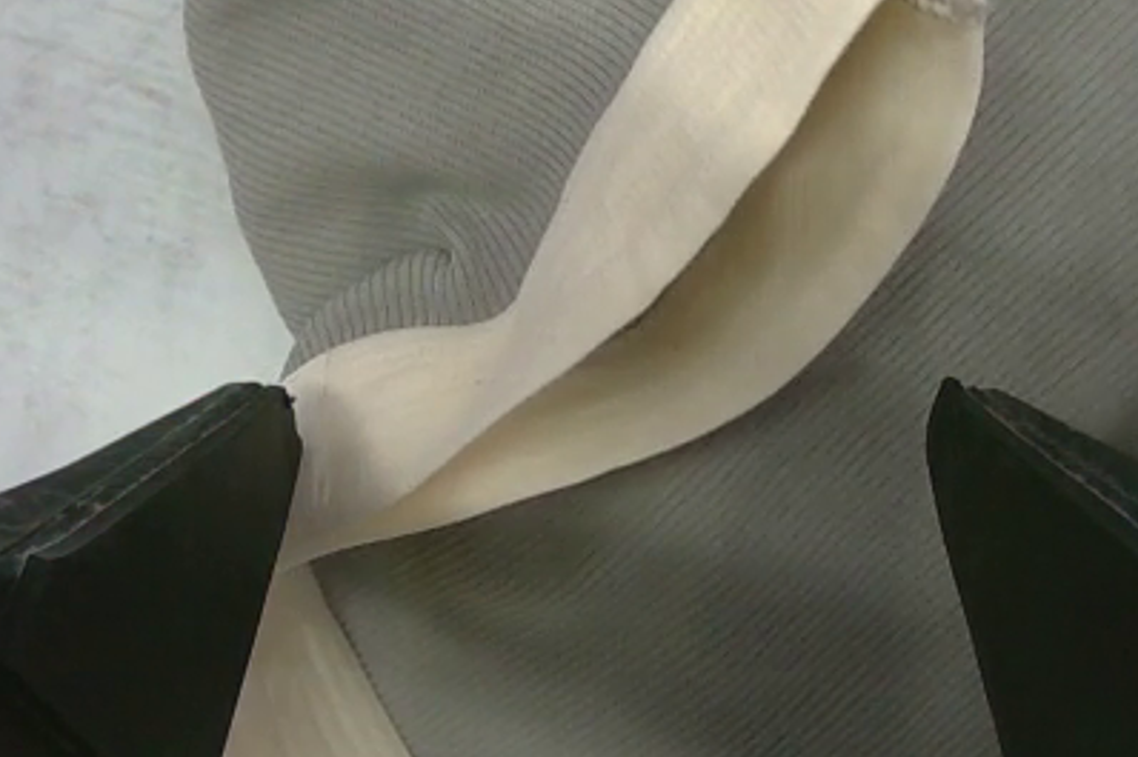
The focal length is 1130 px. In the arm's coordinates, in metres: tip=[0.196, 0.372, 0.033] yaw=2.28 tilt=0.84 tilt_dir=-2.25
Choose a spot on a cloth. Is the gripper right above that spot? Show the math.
Cloth: pixel (659, 701)
Where the gripper would land: (591, 396)
Error right in the image ≈ 0.007 m
Error up in the image ≈ -0.049 m
Image right, in the arm's axes = (cos(yaw), sin(yaw)) = (cos(2.28), sin(2.28)) = (-0.651, 0.759)
Image up, in the arm's axes = (-sin(yaw), cos(yaw)) = (-0.759, -0.651)
Move = error right × image right + error up × image up = 0.007 × (-0.651, 0.759) + (-0.049) × (-0.759, -0.651) = (0.033, 0.037) m
New position = tip + move = (0.196, 0.372) + (0.033, 0.037) = (0.229, 0.409) m
Length of the move = √(0.033² + 0.037²) = 0.050 m
Lined up (within 0.02 m)? 0.050 ≥ 0.02, so no
